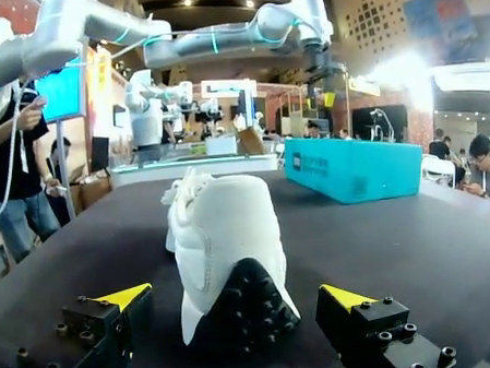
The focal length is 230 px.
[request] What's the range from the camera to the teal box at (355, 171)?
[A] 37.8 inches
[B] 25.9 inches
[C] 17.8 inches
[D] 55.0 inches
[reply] C
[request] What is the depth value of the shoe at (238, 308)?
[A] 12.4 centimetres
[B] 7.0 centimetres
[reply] A
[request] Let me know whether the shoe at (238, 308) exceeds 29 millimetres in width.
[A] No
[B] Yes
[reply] B
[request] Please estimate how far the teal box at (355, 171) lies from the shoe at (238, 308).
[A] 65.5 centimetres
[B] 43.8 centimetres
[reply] B
